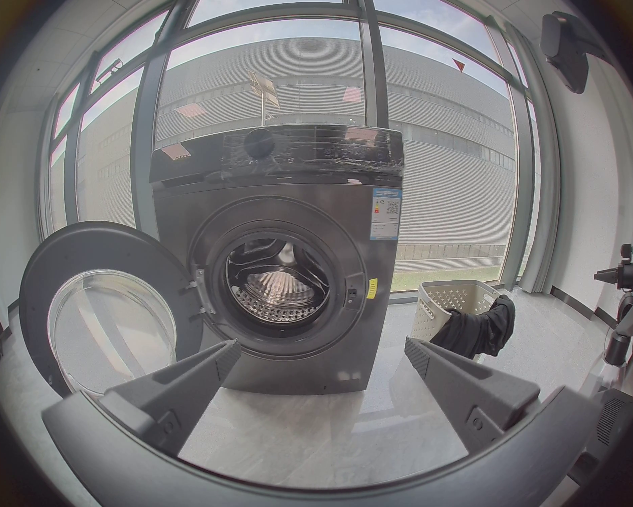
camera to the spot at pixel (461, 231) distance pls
Roughly 1.05 m.
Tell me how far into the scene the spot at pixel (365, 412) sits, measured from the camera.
Roughly 0.47 m.
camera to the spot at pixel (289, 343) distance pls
Roughly 0.45 m.
